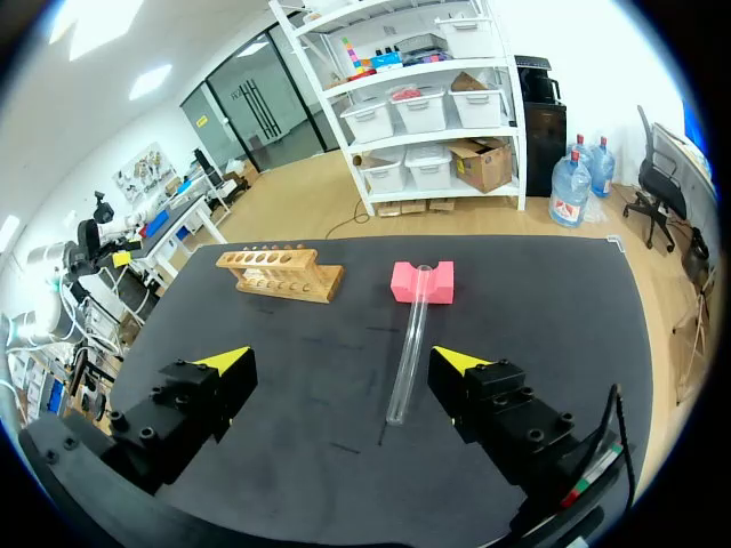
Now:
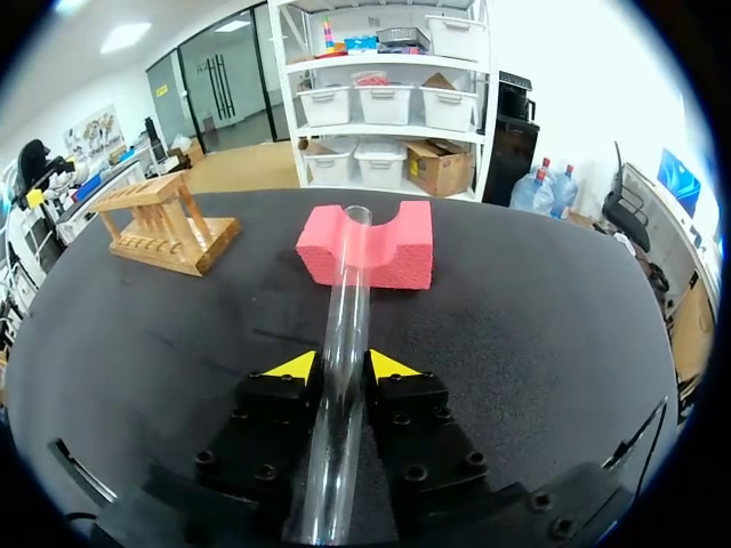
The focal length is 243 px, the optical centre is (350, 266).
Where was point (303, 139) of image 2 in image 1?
[355, 156]
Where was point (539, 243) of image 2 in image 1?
[527, 261]
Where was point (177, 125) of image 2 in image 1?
[226, 149]
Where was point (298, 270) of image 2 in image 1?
[386, 294]
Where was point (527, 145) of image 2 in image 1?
[558, 126]
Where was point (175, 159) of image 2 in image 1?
[232, 182]
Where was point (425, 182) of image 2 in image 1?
[472, 178]
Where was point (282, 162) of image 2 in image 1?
[338, 172]
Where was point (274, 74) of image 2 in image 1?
[309, 88]
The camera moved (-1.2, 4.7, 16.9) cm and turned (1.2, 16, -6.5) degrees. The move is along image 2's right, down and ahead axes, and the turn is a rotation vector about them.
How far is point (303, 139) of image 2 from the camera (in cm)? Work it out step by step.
In image 1: (355, 156)
Lens distortion: too large to triangulate
Estimated depth ≈ 130.5 cm
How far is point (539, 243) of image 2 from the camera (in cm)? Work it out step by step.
In image 1: (527, 261)
Lens distortion: too large to triangulate
Estimated depth ≈ 18.2 cm
